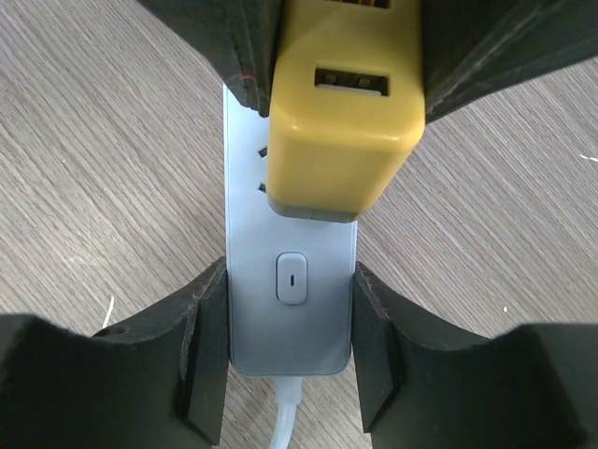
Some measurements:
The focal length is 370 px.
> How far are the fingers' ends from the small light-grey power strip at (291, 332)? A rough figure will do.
3 cm.
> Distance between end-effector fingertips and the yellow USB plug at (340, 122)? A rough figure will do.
10 cm.
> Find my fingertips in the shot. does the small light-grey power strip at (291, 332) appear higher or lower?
Lower.
